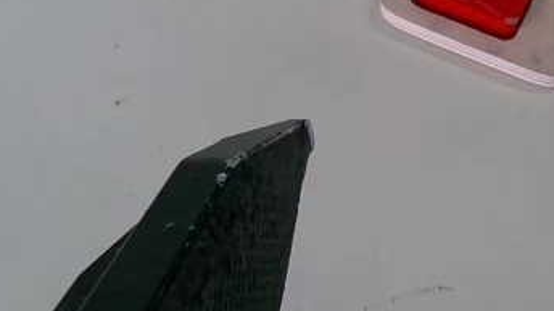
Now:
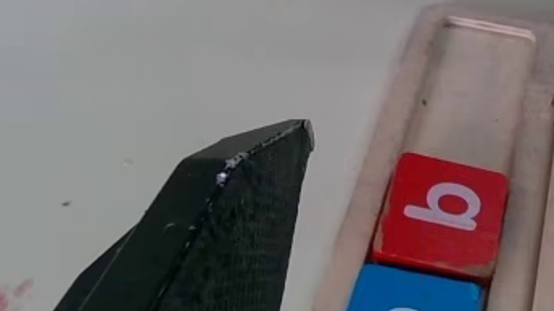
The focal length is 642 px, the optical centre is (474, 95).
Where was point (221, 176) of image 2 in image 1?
on the gripper
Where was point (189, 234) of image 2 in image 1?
on the gripper
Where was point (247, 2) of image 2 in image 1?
out of view
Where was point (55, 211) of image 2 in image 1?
out of view
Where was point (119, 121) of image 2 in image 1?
out of view
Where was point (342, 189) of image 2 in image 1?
out of view
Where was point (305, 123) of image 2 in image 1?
on the gripper
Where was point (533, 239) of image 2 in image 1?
out of view
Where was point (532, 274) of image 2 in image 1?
out of view
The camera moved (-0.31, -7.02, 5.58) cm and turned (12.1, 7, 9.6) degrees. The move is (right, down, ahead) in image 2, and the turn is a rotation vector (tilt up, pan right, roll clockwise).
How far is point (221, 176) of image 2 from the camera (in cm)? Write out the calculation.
Match in image 1: it moves with the camera, so can't triangulate
Estimated depth ≈ 7.1 cm
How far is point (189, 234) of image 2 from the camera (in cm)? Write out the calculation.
Match in image 1: it moves with the camera, so can't triangulate
Estimated depth ≈ 6.4 cm
